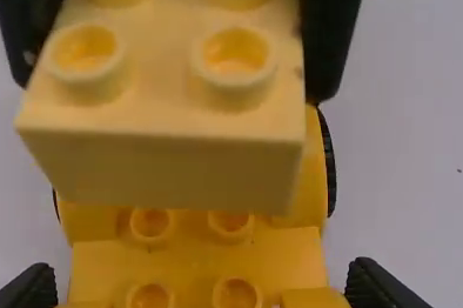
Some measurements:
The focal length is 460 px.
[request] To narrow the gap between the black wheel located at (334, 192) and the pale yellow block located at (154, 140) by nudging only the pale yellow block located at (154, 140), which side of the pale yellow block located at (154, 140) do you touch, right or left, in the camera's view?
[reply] Left.
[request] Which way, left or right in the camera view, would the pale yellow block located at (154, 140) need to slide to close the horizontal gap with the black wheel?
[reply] Right.
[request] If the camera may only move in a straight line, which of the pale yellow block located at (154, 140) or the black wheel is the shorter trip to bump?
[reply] The pale yellow block.
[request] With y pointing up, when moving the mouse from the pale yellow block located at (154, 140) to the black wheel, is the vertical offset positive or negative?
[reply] Negative.
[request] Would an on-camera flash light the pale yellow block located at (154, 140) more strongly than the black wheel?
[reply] Yes.
